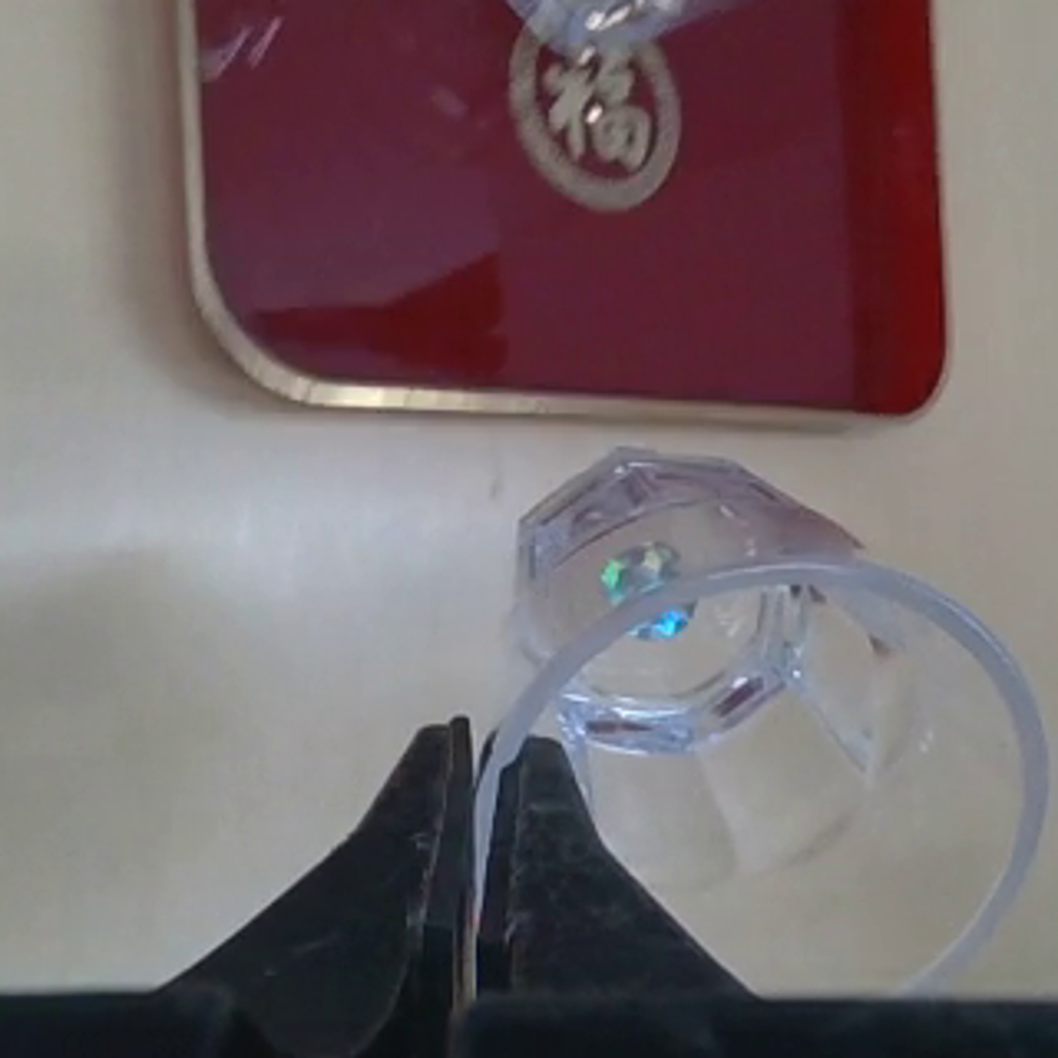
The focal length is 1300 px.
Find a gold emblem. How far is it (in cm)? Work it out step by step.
Location: (596, 117)
Edges: (586, 206), (599, 51)
Apparent span = √((599 - 586)² + (206 - 51)²) = 156 px
True span ≈ 4.3 cm
Distance from the camera = focal length × true span / apparent span = 1300 × 4.3 / 156 = 35.8 cm
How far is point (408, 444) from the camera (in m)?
0.310
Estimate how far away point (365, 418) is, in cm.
30.4
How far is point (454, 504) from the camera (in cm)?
31.7
